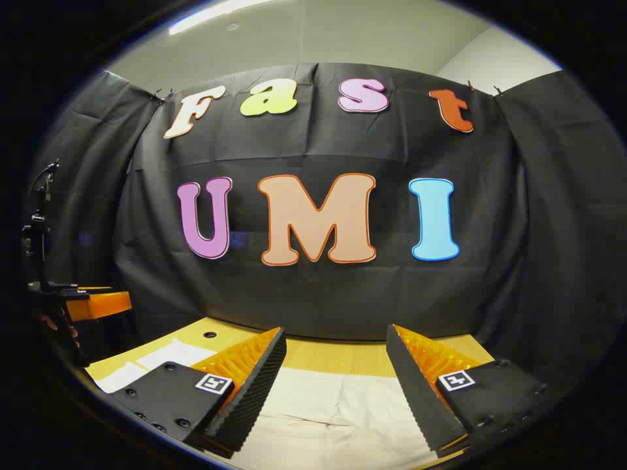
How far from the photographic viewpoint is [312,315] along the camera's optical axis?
26.16 inches

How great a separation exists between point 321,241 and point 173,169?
2.345ft

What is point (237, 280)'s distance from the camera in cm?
68.6

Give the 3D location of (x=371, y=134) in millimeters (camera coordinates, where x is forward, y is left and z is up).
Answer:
(612, -183, 382)

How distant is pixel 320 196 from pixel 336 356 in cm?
57.7

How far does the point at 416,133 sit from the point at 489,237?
1.606 feet

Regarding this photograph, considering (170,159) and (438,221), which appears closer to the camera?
(438,221)

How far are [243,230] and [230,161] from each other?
0.281 meters

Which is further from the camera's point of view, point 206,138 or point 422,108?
point 206,138

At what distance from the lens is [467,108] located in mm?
540

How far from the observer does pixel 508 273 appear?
523 mm

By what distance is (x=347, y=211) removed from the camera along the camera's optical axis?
0.618 m

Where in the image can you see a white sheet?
[145, 362]

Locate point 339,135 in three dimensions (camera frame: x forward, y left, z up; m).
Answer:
(0.622, -0.079, 0.374)

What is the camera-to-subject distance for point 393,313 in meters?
0.606

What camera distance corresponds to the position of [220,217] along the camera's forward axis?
2.137 feet

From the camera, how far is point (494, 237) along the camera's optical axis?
53.7 centimetres

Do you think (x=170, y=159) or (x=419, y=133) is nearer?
(x=419, y=133)
